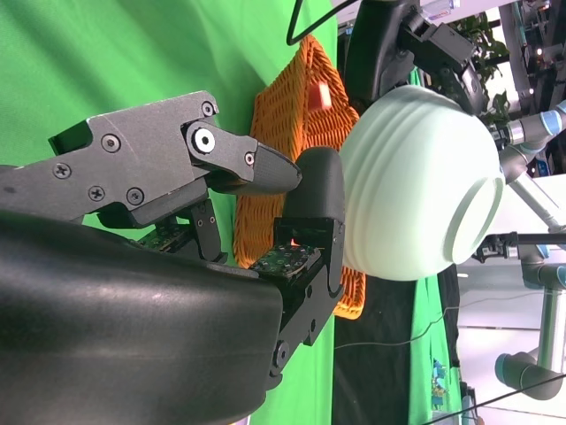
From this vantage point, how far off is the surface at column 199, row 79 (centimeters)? Approximately 32.1 centimeters.
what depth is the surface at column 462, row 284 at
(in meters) Approximately 1.644 meters.
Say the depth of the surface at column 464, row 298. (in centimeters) Approximately 170.8 centimeters.
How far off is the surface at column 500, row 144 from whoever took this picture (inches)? Approximately 44.6 inches.
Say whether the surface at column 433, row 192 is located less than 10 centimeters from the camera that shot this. No.
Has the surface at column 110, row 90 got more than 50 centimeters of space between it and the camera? No.
